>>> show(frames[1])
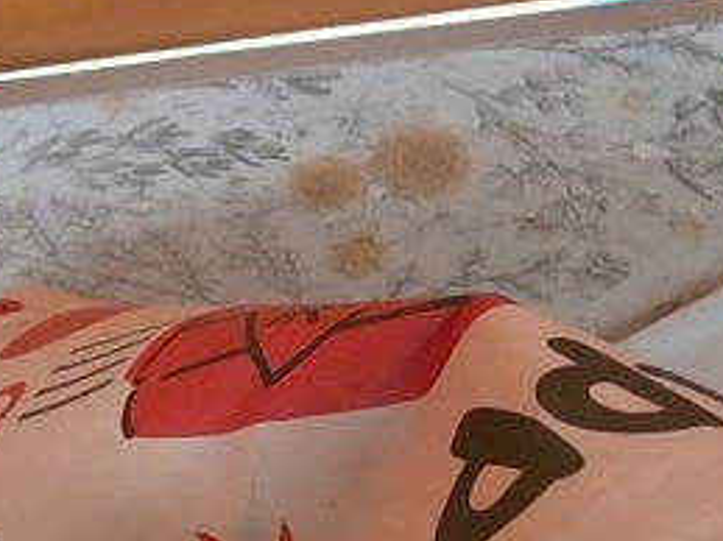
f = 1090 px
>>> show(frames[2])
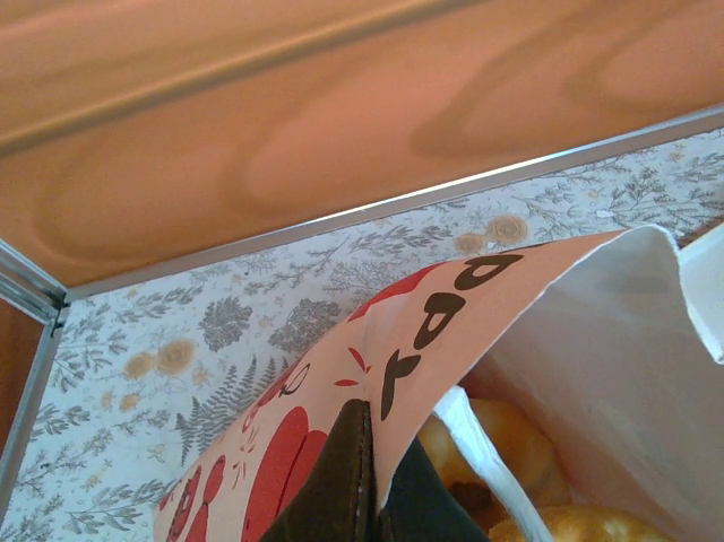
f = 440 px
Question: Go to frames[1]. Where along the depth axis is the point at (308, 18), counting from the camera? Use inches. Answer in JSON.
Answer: {"value_in": 20.3}

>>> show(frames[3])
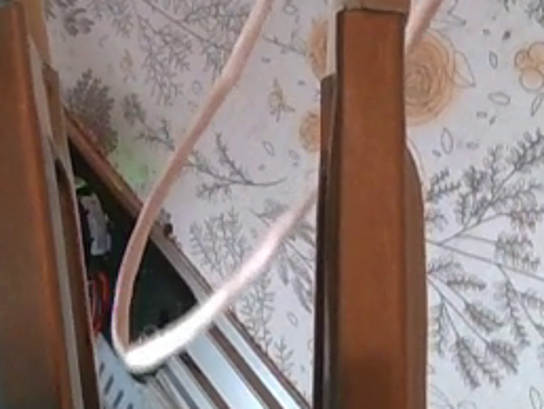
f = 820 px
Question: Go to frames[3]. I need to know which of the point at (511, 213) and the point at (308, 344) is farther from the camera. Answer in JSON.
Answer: {"value": "point at (308, 344)"}

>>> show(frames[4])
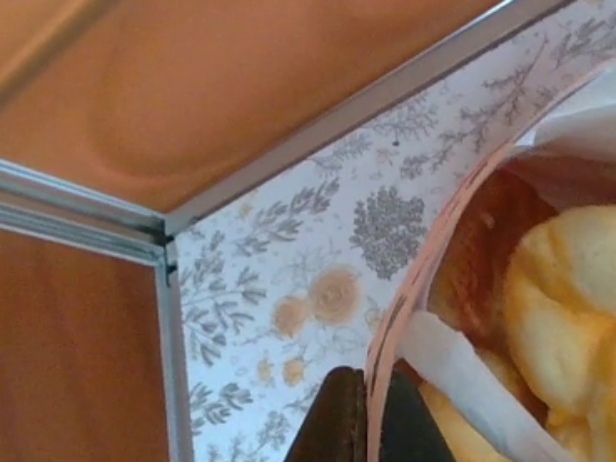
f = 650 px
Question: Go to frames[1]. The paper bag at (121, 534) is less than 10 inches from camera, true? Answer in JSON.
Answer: {"value": true}

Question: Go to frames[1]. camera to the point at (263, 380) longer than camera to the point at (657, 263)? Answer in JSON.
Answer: {"value": false}

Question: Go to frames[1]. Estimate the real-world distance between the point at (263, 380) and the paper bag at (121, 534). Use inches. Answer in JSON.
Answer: {"value_in": 1.1}

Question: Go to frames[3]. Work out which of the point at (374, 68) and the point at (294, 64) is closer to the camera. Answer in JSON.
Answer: {"value": "point at (374, 68)"}

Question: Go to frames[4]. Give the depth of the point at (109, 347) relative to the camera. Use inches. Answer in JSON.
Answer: {"value_in": 22.3}

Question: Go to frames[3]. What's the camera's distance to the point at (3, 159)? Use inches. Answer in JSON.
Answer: {"value_in": 3.1}

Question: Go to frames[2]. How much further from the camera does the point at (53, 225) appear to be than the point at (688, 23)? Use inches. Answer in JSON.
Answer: {"value_in": 2.8}

